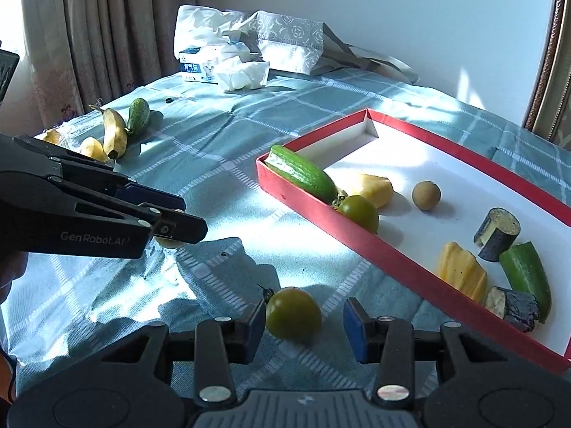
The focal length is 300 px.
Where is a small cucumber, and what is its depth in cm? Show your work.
Position in the image: (288, 164)
Endpoints: (296, 185), (311, 161)
Size in pixels = √((311 − 296)² + (185 − 161)²) = 28 px
Actual size ≈ 2.6 cm
Depth = focal length × actual size / size in pixels = 300 × 2.6 / 28 = 27.9 cm
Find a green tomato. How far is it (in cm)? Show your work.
Position in the image: (358, 208)
Endpoints: (344, 199), (379, 223)
Size in pixels = √((379 − 344)² + (223 − 199)²) = 42 px
Actual size ≈ 3.3 cm
Depth = focal length × actual size / size in pixels = 300 × 3.3 / 42 = 23.6 cm
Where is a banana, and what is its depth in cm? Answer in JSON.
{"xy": [114, 144], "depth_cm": 31.6}
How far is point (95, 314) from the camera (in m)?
0.19
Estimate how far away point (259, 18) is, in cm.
54.0
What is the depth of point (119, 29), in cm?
73.1
